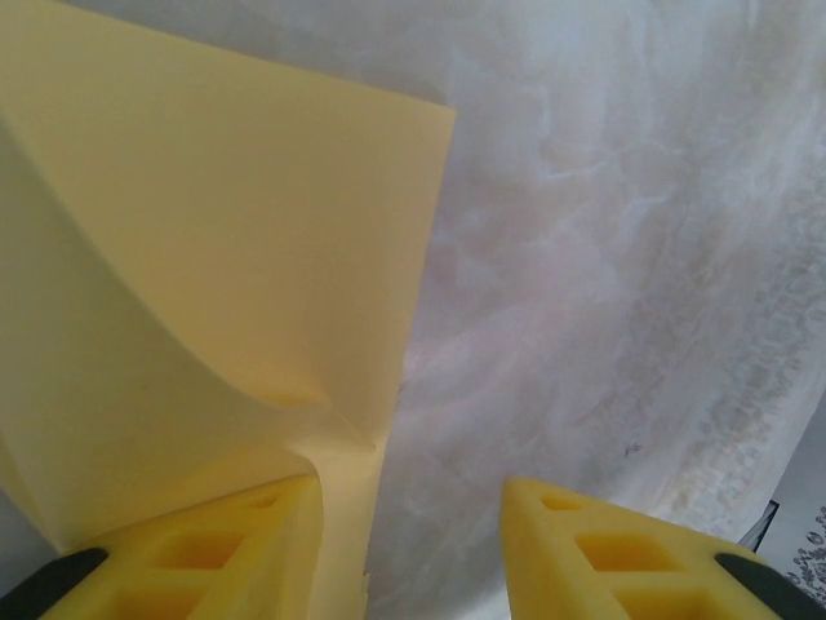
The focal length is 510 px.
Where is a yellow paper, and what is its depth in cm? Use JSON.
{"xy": [220, 212], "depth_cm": 6.3}
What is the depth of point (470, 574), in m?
0.15
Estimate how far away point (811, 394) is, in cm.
44.1
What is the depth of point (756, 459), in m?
0.39
